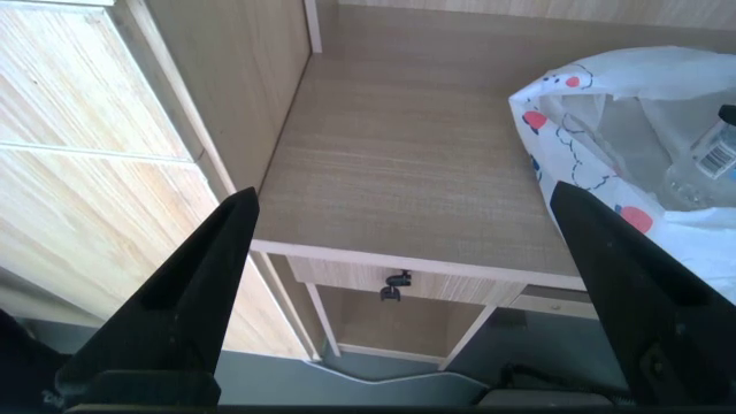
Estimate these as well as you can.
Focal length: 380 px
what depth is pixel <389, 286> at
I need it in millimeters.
Roughly 451 millimeters from the viewpoint.

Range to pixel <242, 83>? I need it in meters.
About 0.357 meters.

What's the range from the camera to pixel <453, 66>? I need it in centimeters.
It's roughly 56.0 centimeters from the lens.

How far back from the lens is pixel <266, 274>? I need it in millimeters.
It's roughly 508 millimeters from the lens.

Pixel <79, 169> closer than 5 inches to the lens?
nope

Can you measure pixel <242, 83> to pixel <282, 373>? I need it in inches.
They're about 33.4 inches apart.

